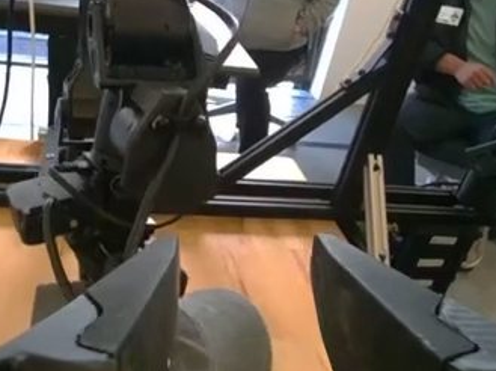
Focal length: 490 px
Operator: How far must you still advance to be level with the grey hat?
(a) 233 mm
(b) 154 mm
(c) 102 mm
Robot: (a) 233 mm
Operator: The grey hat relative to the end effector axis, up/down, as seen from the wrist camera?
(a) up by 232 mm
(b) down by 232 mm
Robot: (b) down by 232 mm
